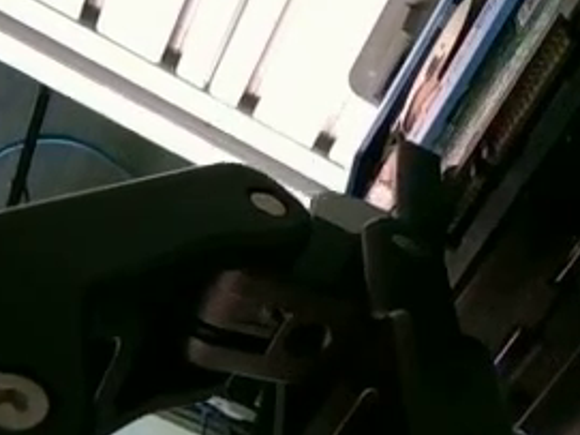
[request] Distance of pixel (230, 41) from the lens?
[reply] 39.8 cm
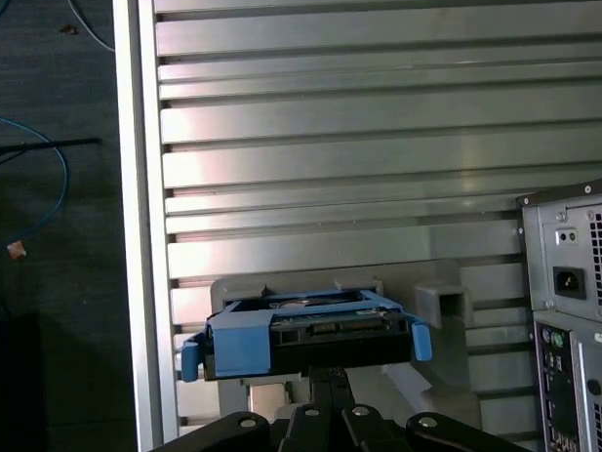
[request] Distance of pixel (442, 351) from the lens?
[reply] 33.1 cm
